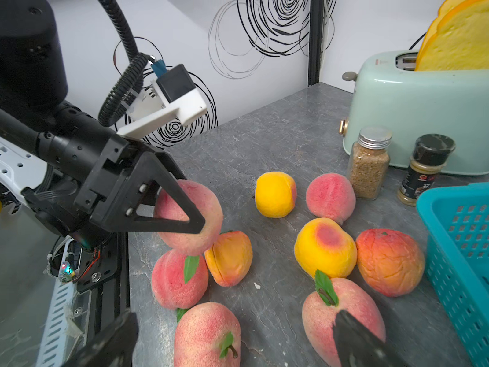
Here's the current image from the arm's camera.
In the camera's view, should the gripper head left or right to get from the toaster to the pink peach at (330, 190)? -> left
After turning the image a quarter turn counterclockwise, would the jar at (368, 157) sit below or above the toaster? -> below
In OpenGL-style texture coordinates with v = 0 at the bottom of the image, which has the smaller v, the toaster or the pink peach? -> the pink peach
